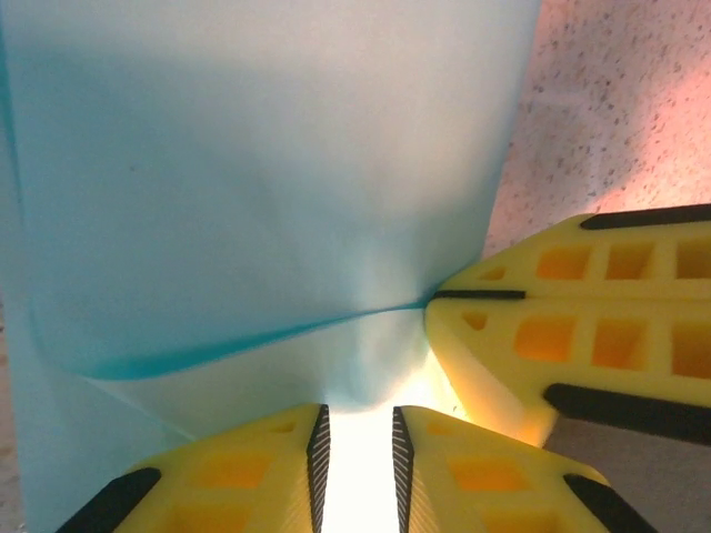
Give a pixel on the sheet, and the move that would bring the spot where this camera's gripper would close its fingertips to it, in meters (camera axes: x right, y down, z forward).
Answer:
(268,167), offset (-0.015, -0.050, -0.024)

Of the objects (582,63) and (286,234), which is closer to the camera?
(286,234)

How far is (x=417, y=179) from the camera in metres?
0.090

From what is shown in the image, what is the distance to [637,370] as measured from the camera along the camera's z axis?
7.0 cm

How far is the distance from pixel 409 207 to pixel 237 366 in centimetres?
4.6

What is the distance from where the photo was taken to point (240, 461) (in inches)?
2.74

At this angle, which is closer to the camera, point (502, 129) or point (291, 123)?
point (291, 123)

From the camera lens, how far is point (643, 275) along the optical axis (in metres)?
0.083

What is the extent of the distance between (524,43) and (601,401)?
3.00 inches

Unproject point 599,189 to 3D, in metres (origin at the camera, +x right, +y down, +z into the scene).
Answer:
(0.080, -0.025, 0.141)

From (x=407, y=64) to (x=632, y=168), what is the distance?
11.5cm

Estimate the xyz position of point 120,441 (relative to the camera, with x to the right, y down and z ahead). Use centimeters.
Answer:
(-3.8, 2.8, 6.9)

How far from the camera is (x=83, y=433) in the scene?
6.5 cm

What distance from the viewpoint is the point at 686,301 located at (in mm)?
72

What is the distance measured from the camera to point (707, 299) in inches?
2.78

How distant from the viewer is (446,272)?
4.16 inches

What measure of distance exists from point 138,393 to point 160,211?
3.0 centimetres
